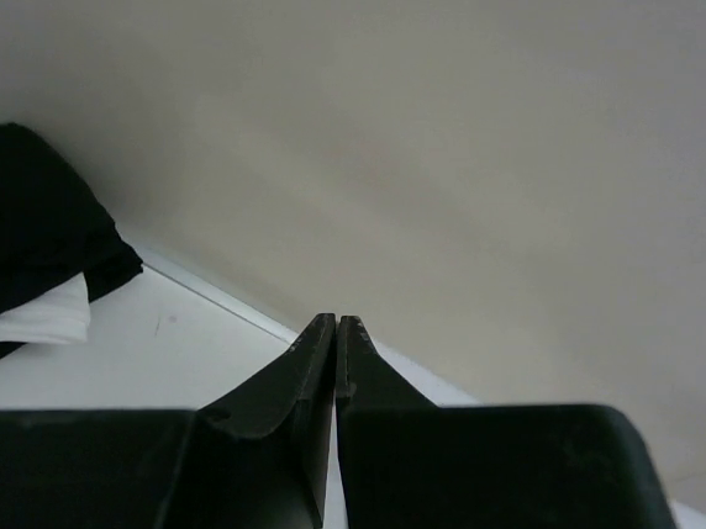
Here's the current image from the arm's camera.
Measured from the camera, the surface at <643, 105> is 40 cm away.
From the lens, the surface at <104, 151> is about 50 cm away.
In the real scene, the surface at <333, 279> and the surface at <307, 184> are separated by 14 cm, point to point.
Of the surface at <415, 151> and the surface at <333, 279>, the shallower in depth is the surface at <415, 151>.
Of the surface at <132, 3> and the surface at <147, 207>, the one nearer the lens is the surface at <132, 3>.
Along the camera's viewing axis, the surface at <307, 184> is 50 cm out.
